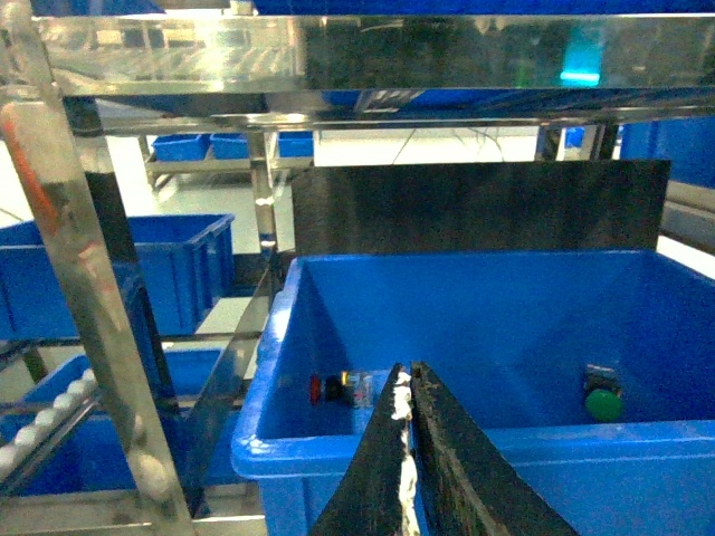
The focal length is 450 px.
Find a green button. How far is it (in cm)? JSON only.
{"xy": [603, 396], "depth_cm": 50.9}
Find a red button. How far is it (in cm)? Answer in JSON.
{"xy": [316, 389], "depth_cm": 53.8}
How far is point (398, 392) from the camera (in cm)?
8.9
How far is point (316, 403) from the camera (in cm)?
53.9
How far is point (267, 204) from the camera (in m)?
0.99
